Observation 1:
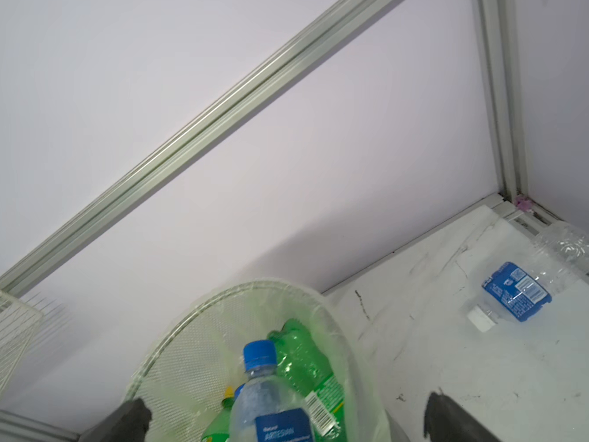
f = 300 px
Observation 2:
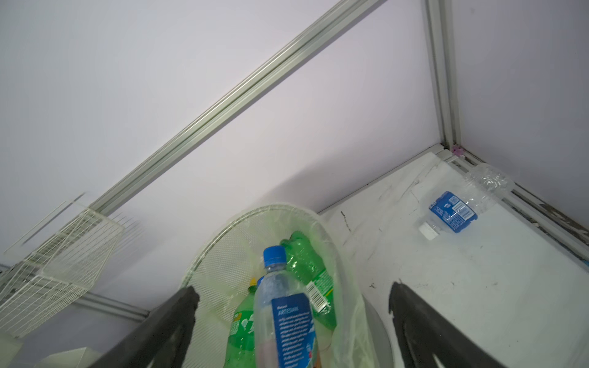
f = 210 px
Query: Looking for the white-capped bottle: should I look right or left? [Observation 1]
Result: right
